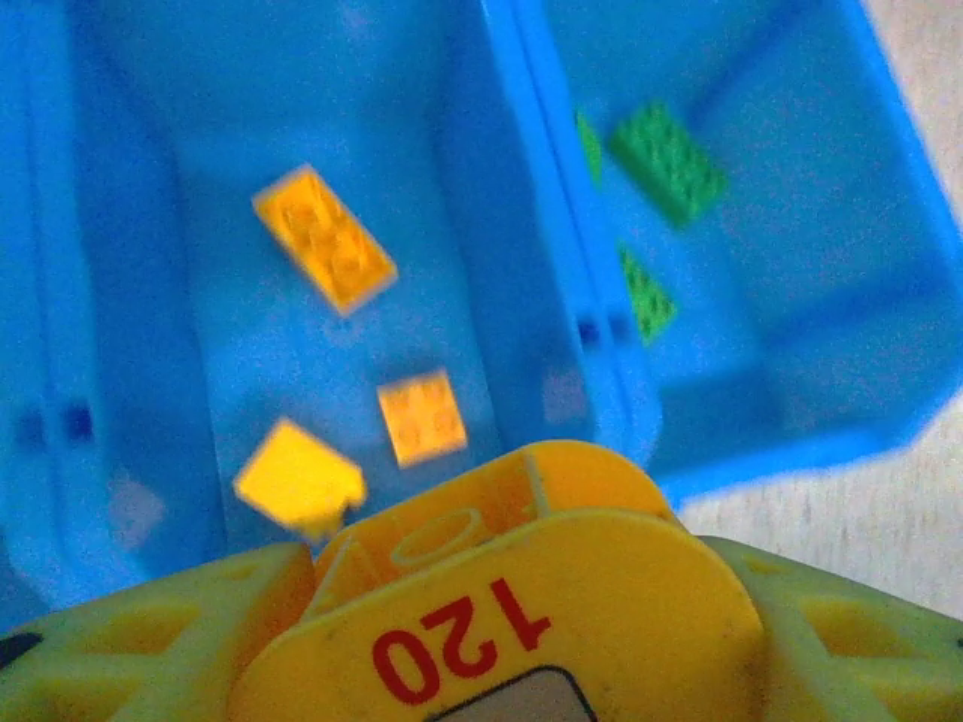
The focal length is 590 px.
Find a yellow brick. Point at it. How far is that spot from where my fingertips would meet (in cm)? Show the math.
Where the fingertips would meet: pixel (489, 575), depth ≈ 9.3 cm
Yellow brick: pixel (426, 429), depth ≈ 25.2 cm
Ahead = object depth - fingertip depth = 25.2 - 9.3 = 15.9 cm
Right of the fingertips ≈ -2.5 cm
Down from the fingertips ≈ -0.5 cm
Total distance = sqrt(ahead^2 + right^2 + down^2) = sqrt(15.9^2 + (-2.5)^2 + (-0.5)^2) = 16.1 cm
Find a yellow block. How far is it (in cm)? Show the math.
Location: (303, 211)
Edge pixels: (276, 182), (372, 294)
Size in the image = sqrt((372 - 276)^2 + (294 - 182)^2) = 148 px
Actual size ≈ 6.6 cm
Depth = focal length * actual size / size in the image = 590 * 6.6 / 148 = 26.3 cm
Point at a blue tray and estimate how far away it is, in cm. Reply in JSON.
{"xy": [810, 349], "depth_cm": 28.3}
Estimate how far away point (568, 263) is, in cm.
18.3
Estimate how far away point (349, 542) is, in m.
0.088
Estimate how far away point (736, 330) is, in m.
0.316
